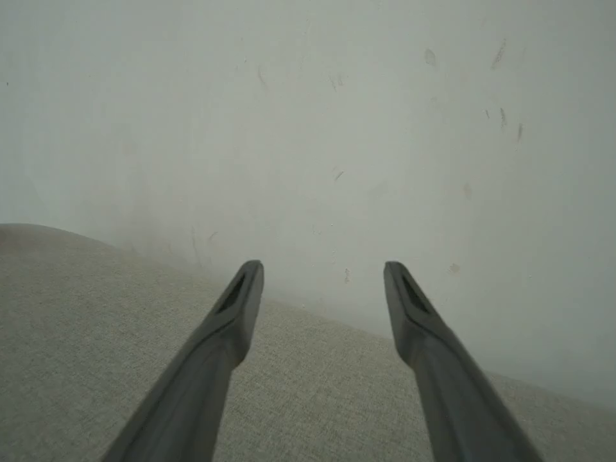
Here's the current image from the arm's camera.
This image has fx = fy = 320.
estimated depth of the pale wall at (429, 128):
0.315 metres.
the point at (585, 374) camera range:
0.316 metres.
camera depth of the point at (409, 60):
0.306 metres.
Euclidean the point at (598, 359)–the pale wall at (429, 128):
0.302 metres.
